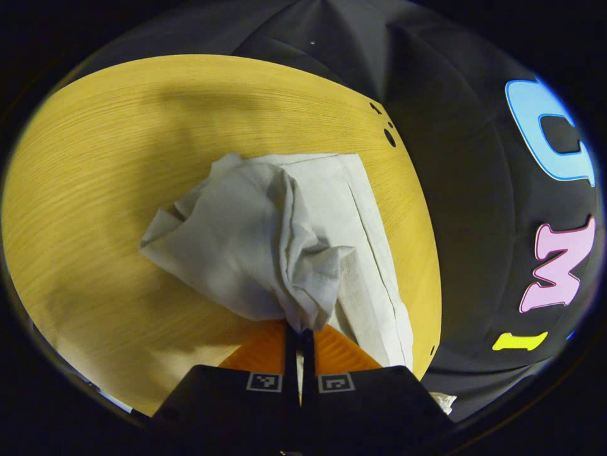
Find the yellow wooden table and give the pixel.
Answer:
(105, 190)

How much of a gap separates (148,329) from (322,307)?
10.5 cm

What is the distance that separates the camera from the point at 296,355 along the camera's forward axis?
8.3cm

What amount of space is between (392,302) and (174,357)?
245mm

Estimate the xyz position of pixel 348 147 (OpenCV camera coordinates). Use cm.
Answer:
(5.7, -11.4, 23.0)

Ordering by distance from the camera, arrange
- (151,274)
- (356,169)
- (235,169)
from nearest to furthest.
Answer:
(151,274) < (235,169) < (356,169)

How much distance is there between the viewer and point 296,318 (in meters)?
0.109

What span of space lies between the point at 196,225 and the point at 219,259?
0.93 inches

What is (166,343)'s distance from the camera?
78 mm

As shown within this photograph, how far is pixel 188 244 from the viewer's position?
0.300 ft

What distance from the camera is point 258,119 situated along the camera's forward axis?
0.149 metres

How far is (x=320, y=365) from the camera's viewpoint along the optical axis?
0.232 ft

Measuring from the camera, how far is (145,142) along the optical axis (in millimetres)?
88

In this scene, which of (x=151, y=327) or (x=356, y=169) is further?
(x=356, y=169)

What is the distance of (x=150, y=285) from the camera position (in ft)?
0.269

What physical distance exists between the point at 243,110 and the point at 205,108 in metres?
0.035

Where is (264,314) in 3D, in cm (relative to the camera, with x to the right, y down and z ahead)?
(-2.4, 6.0, 11.2)

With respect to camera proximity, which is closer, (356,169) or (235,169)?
(235,169)
